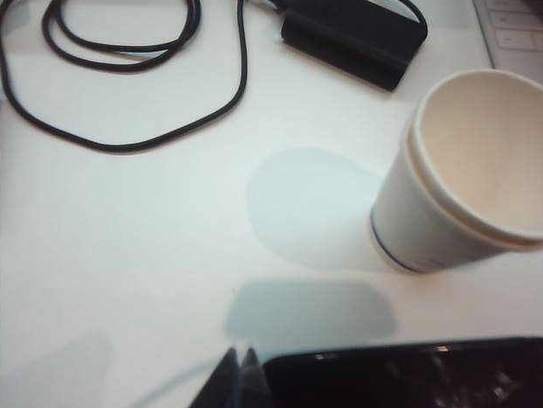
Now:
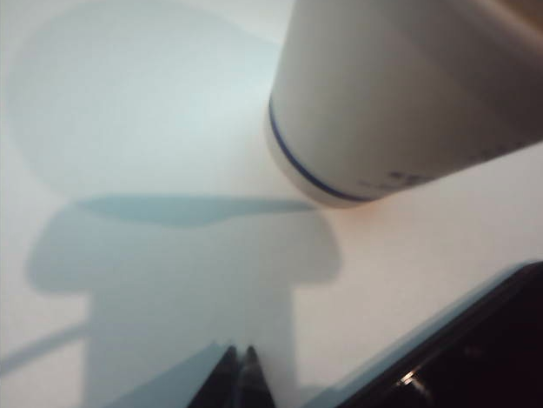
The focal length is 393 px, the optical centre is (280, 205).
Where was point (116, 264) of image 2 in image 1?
[287, 293]
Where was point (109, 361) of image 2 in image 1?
[279, 337]
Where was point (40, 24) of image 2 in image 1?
[267, 176]
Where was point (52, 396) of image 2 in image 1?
[255, 346]
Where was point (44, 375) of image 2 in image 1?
[253, 336]
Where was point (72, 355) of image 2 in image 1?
[265, 330]
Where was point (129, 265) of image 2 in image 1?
[293, 294]
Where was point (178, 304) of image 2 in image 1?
[312, 318]
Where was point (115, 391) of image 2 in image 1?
[280, 351]
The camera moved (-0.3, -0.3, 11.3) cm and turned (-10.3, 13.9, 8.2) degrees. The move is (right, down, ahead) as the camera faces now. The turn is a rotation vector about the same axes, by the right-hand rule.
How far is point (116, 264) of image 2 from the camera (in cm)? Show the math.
Same point in image 1: (287, 293)
Lens distortion: small
Without the rotation = (287, 293) rotated by (10.3, -13.9, -8.2) degrees = (199, 227)
Parallax in x = 199 − 116 = 83 px
Pixels from centre = 199 − 280 = -81 px
Depth = (focal length × move right − pixels from centre × move ahead) / parallax = (393 × (-0.3) − (-81) × 11.3) / 83 = (-117.9 − (-915.3)) / 83 = 797.4 / 83 = 9.6 cm
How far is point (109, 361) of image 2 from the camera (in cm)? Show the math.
Same point in image 1: (279, 337)
Lens distortion: small
Without the rotation = (279, 337) rotated by (10.3, -13.9, -8.2) degrees = (198, 270)
Parallax in y = 270 − 361 = -91 px
Pixels from centre = 270 − 205 = 65 px
Depth = (focal length × move down − pixels from centre × move ahead) / parallax = (393 × (-0.3) − 65 × 11.3) / (-91) = (-117.9 − 734.5) / (-91) = -852.4 / (-91) = 9.4 cm
